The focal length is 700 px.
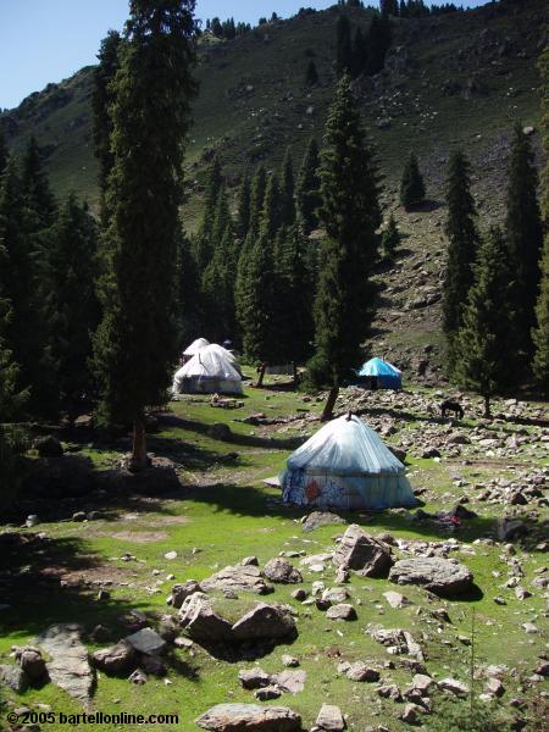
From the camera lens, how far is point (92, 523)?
22188mm

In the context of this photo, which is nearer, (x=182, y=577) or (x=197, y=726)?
(x=197, y=726)

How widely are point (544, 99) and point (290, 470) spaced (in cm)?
1714

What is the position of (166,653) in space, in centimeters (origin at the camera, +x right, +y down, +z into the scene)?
(-180, 480, 1172)

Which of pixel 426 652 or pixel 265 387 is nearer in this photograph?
pixel 426 652

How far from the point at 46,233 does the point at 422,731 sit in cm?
3255

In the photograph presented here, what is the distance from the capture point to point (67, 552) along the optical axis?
18.8 m

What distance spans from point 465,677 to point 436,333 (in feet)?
204

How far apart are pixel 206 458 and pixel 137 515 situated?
30.3 feet

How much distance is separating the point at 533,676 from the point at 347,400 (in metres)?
38.6

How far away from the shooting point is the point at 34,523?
2230cm

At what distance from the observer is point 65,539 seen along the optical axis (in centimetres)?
2012

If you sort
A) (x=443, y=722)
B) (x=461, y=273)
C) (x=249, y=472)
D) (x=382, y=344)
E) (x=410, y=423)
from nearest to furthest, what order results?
(x=443, y=722), (x=249, y=472), (x=410, y=423), (x=461, y=273), (x=382, y=344)

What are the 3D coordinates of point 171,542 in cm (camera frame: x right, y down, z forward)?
(-295, 505, 2008)

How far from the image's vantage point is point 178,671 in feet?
37.2

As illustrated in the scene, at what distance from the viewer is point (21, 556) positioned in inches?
728

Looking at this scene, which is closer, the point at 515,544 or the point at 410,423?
the point at 515,544

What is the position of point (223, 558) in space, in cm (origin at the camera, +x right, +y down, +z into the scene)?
(-127, 484, 1766)

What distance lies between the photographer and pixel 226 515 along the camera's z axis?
930 inches

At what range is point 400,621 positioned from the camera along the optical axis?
13.0 m

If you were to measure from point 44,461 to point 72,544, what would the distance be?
22.4 ft

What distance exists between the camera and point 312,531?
2028cm

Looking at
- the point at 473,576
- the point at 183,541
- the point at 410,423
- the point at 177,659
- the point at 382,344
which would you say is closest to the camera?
the point at 177,659
